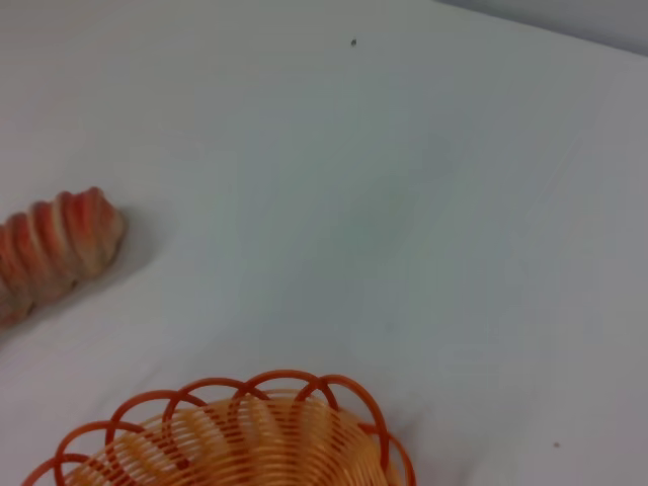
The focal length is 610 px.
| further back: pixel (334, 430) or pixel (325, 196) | pixel (325, 196) |
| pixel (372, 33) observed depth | 44.6cm |
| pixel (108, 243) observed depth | 37.4cm |
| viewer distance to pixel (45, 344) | 36.5cm |
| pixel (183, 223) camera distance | 39.1cm |
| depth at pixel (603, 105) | 35.2cm |
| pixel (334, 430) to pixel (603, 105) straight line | 23.8cm |
